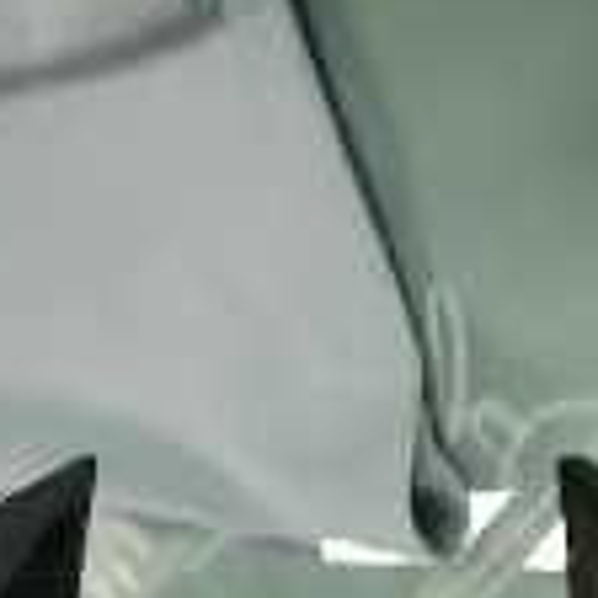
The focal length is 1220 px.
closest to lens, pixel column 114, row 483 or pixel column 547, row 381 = Pixel column 547, row 381.
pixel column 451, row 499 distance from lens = 0.279 m.
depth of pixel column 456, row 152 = 0.232 m.
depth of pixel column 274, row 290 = 0.280 m.
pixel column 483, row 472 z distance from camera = 0.270 m.
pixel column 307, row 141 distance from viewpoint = 0.252 m.
